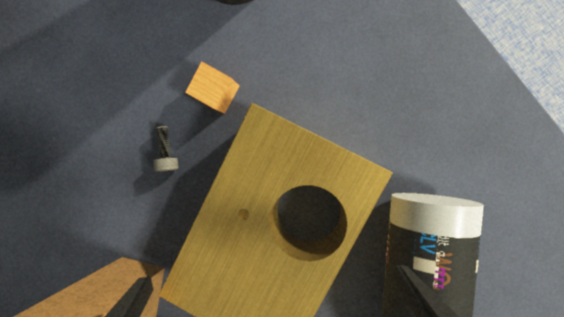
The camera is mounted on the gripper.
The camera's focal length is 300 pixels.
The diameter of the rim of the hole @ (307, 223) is 0.041 m.
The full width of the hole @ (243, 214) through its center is 0.006 m.
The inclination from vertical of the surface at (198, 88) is 90 deg.
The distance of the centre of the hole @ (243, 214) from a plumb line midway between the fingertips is 0.029 m.
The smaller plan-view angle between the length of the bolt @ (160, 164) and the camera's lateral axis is 84 deg.
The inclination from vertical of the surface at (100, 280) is 0 deg.
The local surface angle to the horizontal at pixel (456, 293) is 14 deg.
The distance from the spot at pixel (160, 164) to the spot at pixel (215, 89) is 0.059 m.
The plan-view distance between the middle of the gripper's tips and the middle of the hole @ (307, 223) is 0.021 m.
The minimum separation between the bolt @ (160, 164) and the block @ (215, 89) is 0.027 m.
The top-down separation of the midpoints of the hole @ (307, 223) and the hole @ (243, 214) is 0.035 m.
